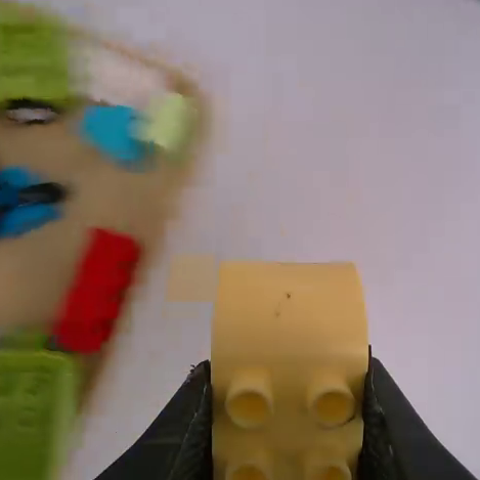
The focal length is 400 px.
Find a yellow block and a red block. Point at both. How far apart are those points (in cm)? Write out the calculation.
Yellow block: pixel (291, 318), depth ≈ 8.1 cm
Red block: pixel (97, 287), depth ≈ 21.9 cm
Gap in the image plane ≈ 10.0 cm
Depth gap = 21.9 - 8.1 = 13.8 cm
Straight-line distance = √(gap in the image plane² + depth gap²) = √(10.0² + 13.8²) = 17.0 cm
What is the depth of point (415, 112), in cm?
28.2
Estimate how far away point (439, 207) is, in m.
0.276
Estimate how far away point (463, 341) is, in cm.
26.8
